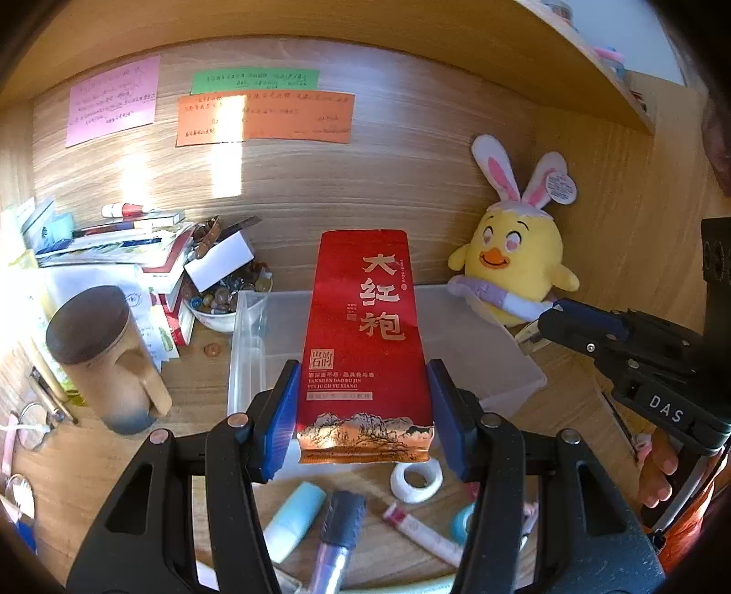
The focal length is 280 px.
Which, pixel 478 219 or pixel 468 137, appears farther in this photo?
pixel 478 219

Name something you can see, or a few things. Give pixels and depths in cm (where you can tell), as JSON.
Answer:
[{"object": "lidded ceramic mug", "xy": [103, 361]}, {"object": "cluttered wooden worktop", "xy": [197, 398], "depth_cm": 23.0}, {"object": "yellow bunny-eared chick plush", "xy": [516, 261], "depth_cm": 32.4}, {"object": "clear plastic storage bin", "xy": [249, 347]}]

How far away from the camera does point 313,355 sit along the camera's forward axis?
0.121 metres

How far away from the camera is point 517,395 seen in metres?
0.201

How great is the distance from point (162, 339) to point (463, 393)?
11.48 inches

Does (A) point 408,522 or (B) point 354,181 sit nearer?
(A) point 408,522

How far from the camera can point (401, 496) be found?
0.578 feet

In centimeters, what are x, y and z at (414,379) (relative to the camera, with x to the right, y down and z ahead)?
(2.1, 3.5, 11.4)

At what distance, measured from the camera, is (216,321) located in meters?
0.265

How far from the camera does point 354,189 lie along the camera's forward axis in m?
0.345

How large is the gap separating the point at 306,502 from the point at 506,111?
21.18 inches

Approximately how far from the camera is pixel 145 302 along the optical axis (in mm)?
204

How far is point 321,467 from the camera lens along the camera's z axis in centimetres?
19.6

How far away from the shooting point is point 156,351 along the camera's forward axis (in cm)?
23.7

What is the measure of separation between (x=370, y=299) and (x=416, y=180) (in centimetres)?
28.2

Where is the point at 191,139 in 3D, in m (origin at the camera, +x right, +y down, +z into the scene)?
(-0.198, -0.180, 0.238)

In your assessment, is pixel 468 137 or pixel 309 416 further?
pixel 468 137

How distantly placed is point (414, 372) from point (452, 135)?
1.161ft
